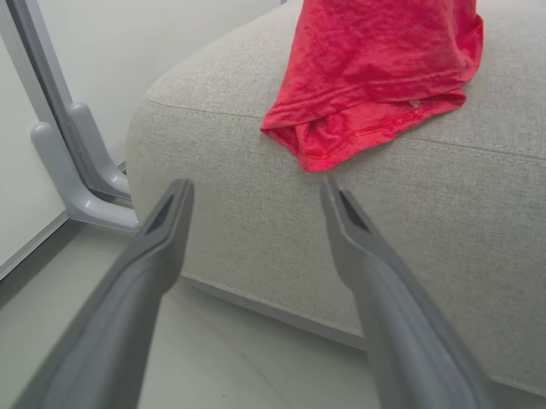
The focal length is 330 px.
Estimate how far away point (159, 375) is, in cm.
43.3
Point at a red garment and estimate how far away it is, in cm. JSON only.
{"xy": [385, 52], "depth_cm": 25.2}
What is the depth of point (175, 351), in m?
0.46
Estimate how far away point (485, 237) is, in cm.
23.1
